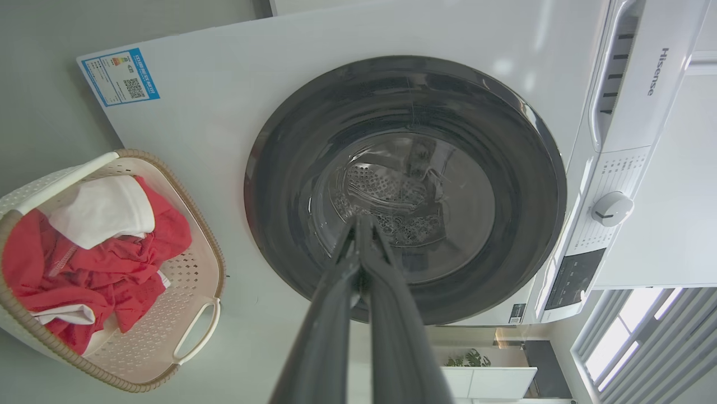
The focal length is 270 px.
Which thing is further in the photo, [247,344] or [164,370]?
[247,344]

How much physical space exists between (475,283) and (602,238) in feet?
0.750

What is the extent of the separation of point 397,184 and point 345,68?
0.202m

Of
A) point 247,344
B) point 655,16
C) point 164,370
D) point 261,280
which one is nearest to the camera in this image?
point 655,16

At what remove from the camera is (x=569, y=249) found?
0.471 meters

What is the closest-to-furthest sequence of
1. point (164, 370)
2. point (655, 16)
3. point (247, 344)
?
point (655, 16), point (164, 370), point (247, 344)

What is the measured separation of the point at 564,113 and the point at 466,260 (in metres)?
0.265

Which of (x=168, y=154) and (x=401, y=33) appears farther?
(x=168, y=154)

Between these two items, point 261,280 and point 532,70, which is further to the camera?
point 261,280

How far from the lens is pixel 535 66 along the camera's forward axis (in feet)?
1.044

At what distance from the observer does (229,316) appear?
69.7 centimetres

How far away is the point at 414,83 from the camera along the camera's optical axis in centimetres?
32.6

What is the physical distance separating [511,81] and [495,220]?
0.646 ft

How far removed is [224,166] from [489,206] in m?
0.428

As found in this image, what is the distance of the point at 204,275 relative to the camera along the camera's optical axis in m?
0.504

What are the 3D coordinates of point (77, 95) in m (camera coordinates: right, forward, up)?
(-0.464, 0.424, 0.198)

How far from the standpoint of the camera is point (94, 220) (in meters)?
0.329

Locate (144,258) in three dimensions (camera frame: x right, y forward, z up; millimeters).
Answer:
(-311, 388, -62)

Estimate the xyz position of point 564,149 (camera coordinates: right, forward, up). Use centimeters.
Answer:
(27.4, 36.0, 8.8)

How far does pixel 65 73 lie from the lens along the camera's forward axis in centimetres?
40.6

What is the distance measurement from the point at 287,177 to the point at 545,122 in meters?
0.363

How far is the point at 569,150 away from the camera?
359 mm

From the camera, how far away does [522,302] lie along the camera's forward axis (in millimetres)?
529
